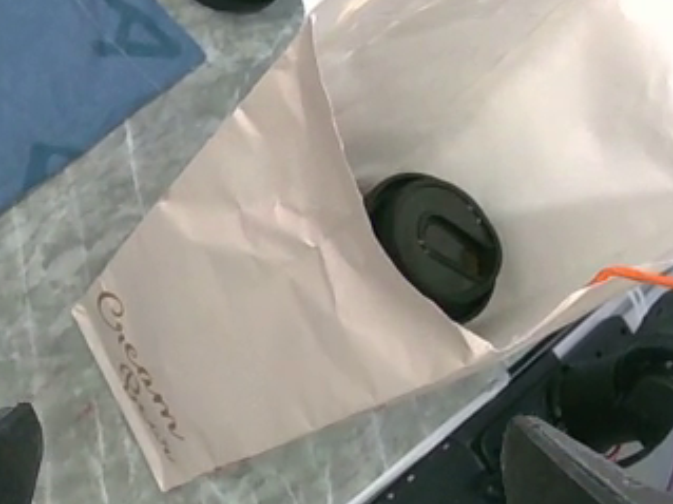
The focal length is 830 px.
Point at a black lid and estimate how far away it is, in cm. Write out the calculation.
Location: (433, 230)
Opposite edges: (381, 181), (492, 291)
Size in pixels = sqrt((492 - 381)**2 + (291 - 181)**2) = 156 px
Real size ~ 8.3 cm
Distance = focal length * real size / size in pixels = 830 * 8.3 / 156 = 44.2 cm
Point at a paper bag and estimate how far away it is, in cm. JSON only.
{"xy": [572, 89], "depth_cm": 40.5}
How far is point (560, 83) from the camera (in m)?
0.409
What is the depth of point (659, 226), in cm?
39.2
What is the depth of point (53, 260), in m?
0.459
